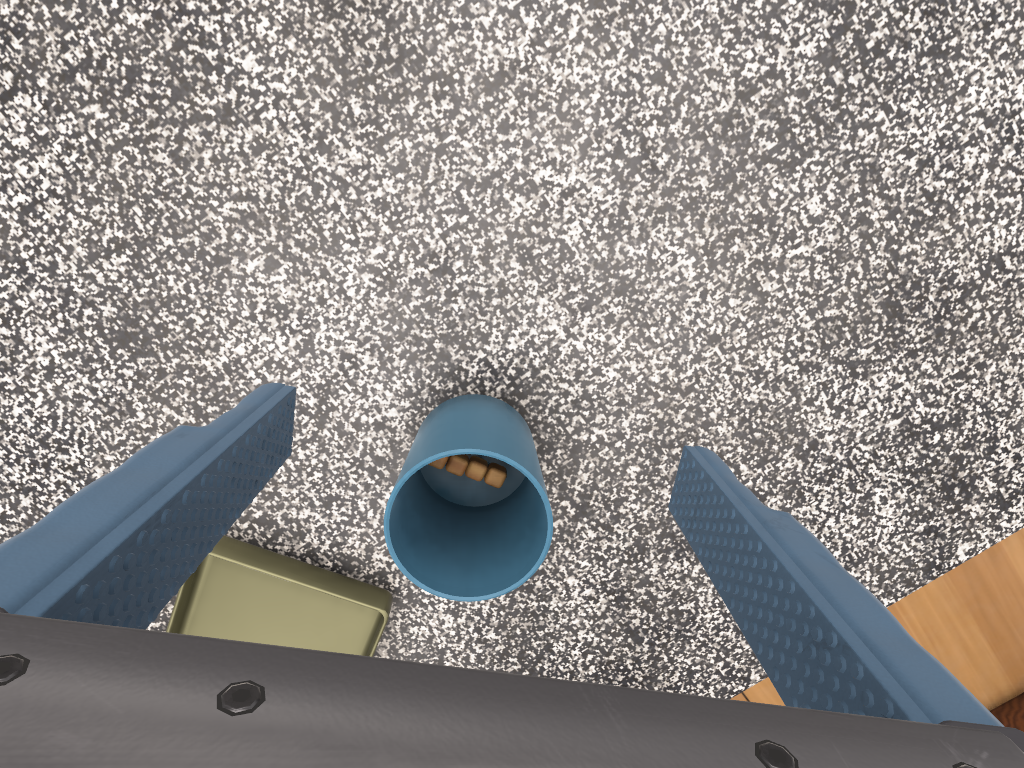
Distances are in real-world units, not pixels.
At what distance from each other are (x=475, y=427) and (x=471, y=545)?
3.31 inches

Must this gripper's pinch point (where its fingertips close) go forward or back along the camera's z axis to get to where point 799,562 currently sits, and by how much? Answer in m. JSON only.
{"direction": "back", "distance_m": 0.069}

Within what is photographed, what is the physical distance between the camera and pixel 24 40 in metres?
0.354

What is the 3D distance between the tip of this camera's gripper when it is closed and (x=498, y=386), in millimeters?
210

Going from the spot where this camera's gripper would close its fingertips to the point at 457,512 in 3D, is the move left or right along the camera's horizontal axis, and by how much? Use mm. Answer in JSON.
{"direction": "left", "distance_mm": 29}

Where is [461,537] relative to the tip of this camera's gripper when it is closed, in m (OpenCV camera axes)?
(-0.024, 0.075, 0.182)

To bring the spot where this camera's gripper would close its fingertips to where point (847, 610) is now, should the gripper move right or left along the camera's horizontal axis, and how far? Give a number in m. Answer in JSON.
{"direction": "right", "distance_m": 0.074}

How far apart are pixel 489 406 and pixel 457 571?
0.333 feet

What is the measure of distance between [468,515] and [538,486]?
0.379 feet

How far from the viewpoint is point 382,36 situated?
0.358m

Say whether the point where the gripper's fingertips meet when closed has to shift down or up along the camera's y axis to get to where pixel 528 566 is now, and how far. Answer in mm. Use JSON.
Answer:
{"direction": "down", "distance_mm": 77}

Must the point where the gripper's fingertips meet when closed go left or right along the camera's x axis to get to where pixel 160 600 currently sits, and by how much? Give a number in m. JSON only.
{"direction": "left", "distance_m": 0.062}

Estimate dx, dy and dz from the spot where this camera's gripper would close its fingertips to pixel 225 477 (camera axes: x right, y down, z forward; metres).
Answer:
(-0.061, 0.001, -0.059)

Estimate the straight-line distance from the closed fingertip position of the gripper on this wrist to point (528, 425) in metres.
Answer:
0.218

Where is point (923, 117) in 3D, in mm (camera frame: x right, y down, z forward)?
(252, -163, 379)

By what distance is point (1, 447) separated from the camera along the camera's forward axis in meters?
0.417

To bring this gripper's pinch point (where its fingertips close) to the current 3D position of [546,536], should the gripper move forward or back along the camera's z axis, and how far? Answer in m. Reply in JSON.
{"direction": "forward", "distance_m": 0.118}

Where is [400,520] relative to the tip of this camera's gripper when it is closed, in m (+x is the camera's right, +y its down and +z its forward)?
(-0.055, 0.055, 0.141)

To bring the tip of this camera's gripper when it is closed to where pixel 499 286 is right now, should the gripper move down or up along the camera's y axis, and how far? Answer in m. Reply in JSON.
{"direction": "up", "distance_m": 0.085}

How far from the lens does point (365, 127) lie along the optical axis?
1.217ft
